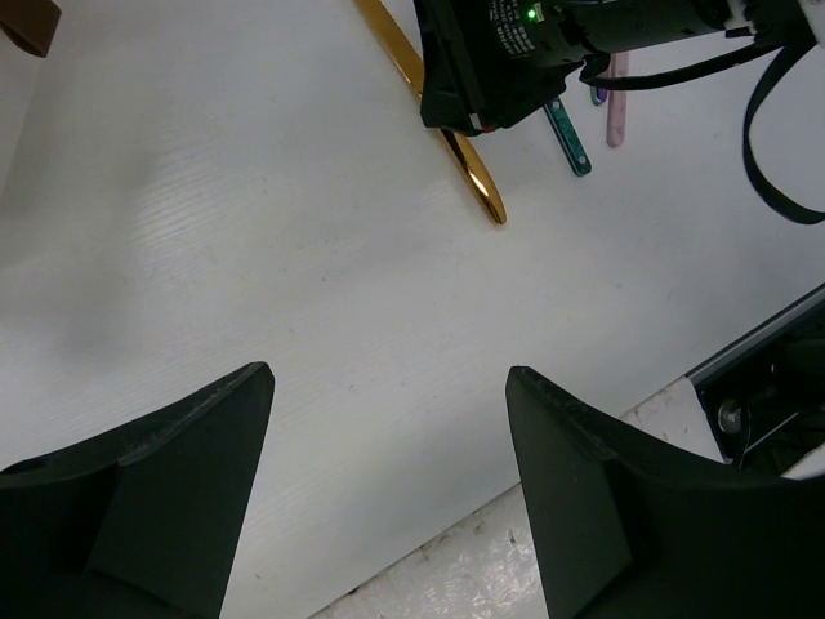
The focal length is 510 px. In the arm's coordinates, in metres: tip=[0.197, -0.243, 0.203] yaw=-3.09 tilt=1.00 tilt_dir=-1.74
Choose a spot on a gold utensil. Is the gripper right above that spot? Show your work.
Gold utensil: pixel (382, 25)
Where the gripper would land: (307, 364)
Gap right in the picture: about 0.045 m
Gap up in the picture: about 0.233 m
Picture right, in the arm's axes = (cos(yaw), sin(yaw)) = (cos(-3.09), sin(-3.09)) = (-0.999, -0.052)
Picture up, in the arm's axes = (-sin(yaw), cos(yaw)) = (0.052, -0.999)
Move = gap right * picture right + gap up * picture up = 0.045 * (-0.999, -0.052) + 0.233 * (0.052, -0.999) = (-0.033, -0.235) m
Goal = tip + move = (0.197, -0.243) + (-0.033, -0.235) = (0.164, -0.478) m
Length of the move = sqrt((-0.033)^2 + (-0.235)^2) = 0.237 m
Lined up (within 0.02 m)? 0.237 >= 0.02, so no
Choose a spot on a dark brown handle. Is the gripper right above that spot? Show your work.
Dark brown handle: pixel (27, 19)
Where the gripper would land: (307, 364)
Gap right in the picture: about -0.121 m
Gap up in the picture: about 0.131 m
Picture right, in the arm's axes = (cos(yaw), sin(yaw)) = (cos(-3.09), sin(-3.09)) = (-0.999, -0.052)
Picture up, in the arm's axes = (-sin(yaw), cos(yaw)) = (0.052, -0.999)
Move = gap right * picture right + gap up * picture up = -0.121 * (-0.999, -0.052) + 0.131 * (0.052, -0.999) = (0.128, -0.125) m
Goal = tip + move = (0.197, -0.243) + (0.128, -0.125) = (0.325, -0.368) m
Length of the move = sqrt(0.128^2 + (-0.125)^2) = 0.179 m
Lined up (within 0.02 m)? 0.179 >= 0.02, so no
